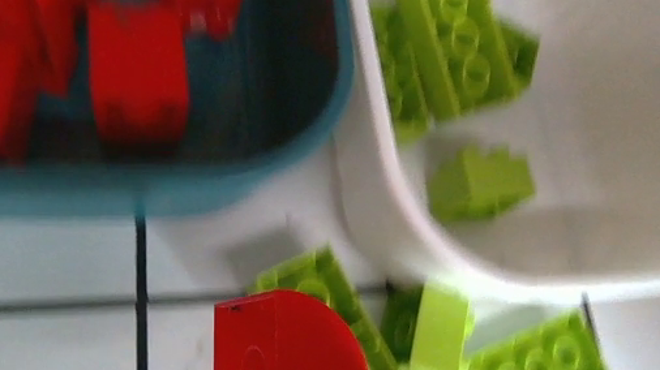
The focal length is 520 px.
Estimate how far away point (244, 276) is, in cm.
19.9
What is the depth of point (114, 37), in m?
0.177
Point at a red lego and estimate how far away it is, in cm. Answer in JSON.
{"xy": [135, 41], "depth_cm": 17.9}
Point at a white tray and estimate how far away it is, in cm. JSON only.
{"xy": [618, 121], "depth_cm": 25.1}
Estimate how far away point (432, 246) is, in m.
0.152
